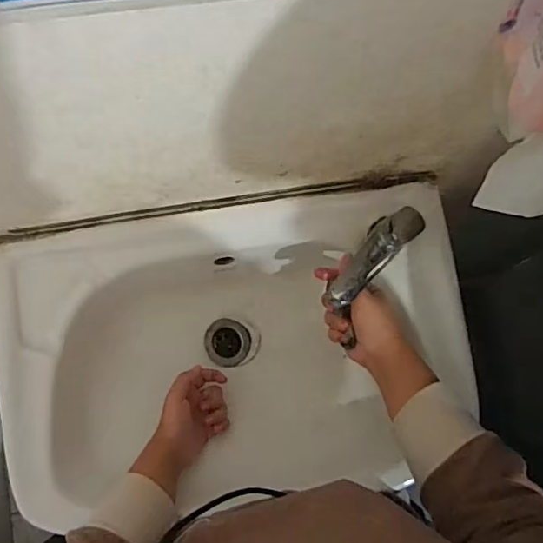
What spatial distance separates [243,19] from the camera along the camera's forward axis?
12.59 inches

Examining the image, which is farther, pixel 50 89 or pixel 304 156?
pixel 304 156

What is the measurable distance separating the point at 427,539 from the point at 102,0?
372 millimetres

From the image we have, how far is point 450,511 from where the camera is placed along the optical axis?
433mm

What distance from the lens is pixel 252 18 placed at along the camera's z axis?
0.32 meters

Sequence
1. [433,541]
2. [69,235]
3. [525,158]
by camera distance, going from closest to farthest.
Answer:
[433,541]
[525,158]
[69,235]

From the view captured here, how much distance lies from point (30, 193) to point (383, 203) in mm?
369

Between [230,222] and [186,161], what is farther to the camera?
[230,222]

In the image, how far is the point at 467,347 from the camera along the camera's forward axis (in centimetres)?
59.3

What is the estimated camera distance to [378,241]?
588 millimetres

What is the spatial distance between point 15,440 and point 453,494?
17.32 inches

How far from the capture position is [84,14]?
0.961 feet

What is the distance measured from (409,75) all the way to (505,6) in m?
0.08

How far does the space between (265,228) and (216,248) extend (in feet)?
0.20

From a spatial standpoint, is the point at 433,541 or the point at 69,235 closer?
the point at 433,541

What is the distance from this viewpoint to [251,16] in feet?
1.04

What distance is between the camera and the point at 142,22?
311mm

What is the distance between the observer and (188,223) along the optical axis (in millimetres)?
606

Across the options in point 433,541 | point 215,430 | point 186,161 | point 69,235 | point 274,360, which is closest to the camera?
point 433,541

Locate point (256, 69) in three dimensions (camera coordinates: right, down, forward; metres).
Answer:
(-0.010, -0.136, 0.371)

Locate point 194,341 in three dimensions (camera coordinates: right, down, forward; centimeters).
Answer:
(-10.5, 9.5, 71.0)

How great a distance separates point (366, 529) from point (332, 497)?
0.04 meters

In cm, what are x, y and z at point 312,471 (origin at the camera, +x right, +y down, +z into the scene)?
(5.3, 25.8, 66.4)
